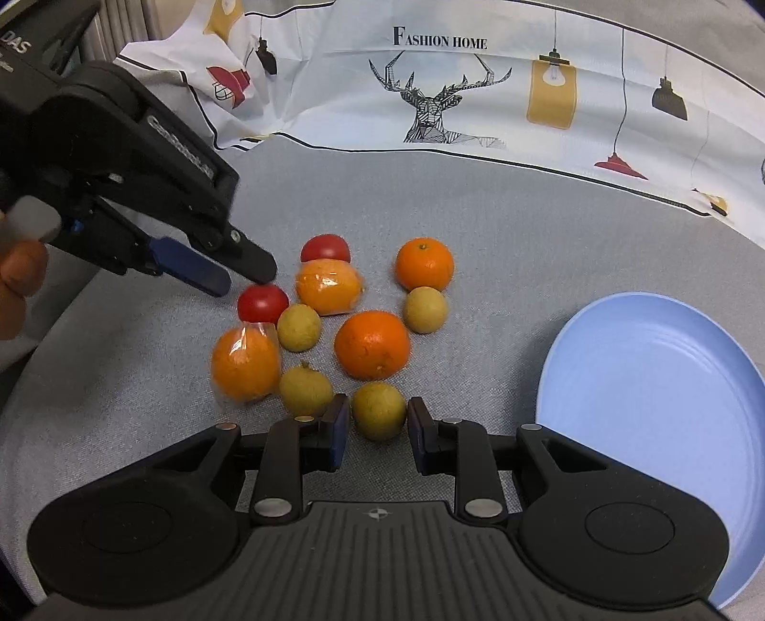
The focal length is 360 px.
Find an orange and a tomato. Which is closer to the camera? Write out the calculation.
Orange: at (373, 347), depth ≈ 17.7 cm
Tomato: at (322, 246), depth ≈ 23.6 cm
Comparison: 17.7 < 23.6
Answer: orange
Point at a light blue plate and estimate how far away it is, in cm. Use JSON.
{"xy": [644, 380], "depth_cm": 17.1}
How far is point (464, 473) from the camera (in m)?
0.070
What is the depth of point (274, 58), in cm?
40.1
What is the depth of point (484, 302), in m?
0.229
